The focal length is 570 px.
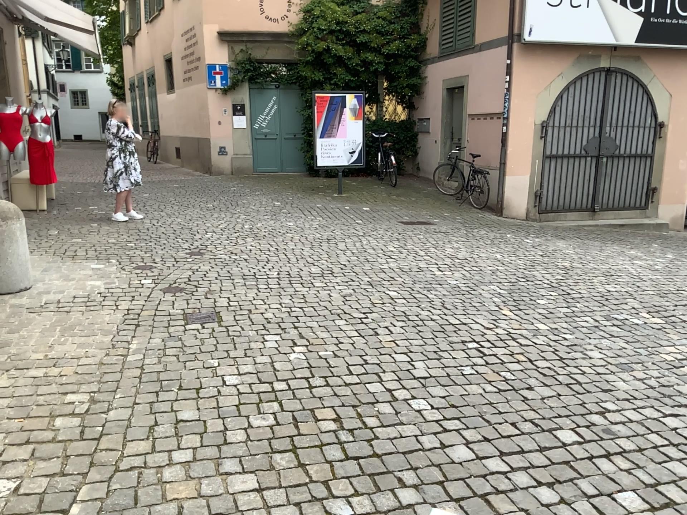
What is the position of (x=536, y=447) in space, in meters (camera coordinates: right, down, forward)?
(0.91, 0.87, 2.59)

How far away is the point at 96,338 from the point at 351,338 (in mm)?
1624

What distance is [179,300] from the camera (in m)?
4.40

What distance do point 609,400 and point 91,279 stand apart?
4.05 meters

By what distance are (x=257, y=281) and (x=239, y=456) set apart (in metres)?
2.68

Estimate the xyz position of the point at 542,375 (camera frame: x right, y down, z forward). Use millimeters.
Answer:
(1221, 704, 3396)

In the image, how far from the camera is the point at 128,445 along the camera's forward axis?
2424 mm

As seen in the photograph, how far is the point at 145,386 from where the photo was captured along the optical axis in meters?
2.96

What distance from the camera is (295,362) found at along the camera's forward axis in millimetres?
3350

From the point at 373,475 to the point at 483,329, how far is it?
2.08 metres

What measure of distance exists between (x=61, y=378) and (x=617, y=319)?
4104 millimetres

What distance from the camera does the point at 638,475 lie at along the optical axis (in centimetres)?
244

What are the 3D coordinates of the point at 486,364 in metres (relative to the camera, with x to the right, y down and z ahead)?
(0.91, 0.66, 3.51)

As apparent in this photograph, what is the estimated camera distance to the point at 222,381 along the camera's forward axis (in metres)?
3.06

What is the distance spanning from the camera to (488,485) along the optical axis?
2303mm

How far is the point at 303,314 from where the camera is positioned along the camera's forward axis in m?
4.24

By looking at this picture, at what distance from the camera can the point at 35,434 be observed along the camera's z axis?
8.03 feet

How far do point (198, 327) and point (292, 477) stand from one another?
5.87 feet
